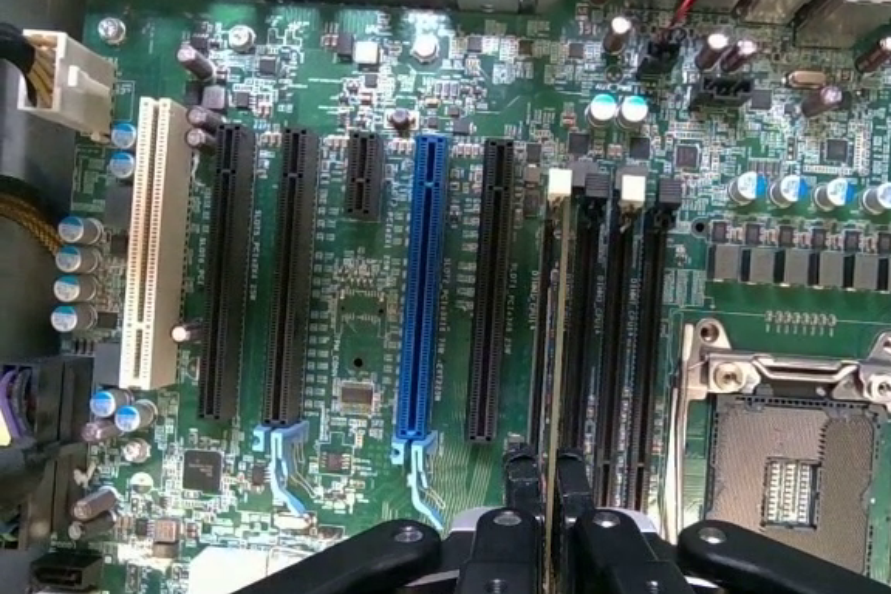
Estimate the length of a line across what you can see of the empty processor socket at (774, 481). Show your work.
Real span: about 4.9 cm
Edges: (710, 477), (869, 488)
Span in pixels = sqrt((869 - 710)^2 + (488 - 477)^2) = 159 px
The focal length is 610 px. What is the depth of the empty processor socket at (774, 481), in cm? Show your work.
Depth = focal length * real span / span in pixels = 610 * 4.9 / 159 = 18.8 cm
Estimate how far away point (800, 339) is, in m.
0.185
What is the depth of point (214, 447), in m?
0.191
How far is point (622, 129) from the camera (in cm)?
18.7
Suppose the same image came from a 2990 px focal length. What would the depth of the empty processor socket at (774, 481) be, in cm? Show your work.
Depth = focal length * real span / span in pixels = 2990 * 4.9 / 159 = 92.1 cm
